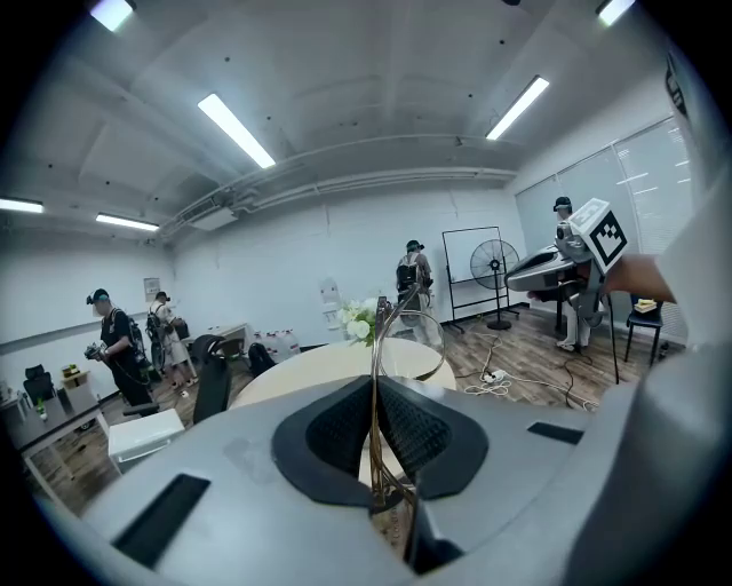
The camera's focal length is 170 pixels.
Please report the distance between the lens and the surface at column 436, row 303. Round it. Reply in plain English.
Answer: The range from the camera to the surface at column 436, row 303 is 3.0 m.
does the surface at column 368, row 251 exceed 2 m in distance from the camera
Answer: Yes
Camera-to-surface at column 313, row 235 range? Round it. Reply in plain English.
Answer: The distance between the lens and the surface at column 313, row 235 is 2.9 m.
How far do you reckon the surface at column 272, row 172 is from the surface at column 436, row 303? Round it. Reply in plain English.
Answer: The real-world distance between the surface at column 272, row 172 and the surface at column 436, row 303 is approximately 3.7 m.
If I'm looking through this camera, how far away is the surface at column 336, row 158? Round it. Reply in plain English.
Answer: In camera coordinates, the surface at column 336, row 158 has a depth of 2.6 m.
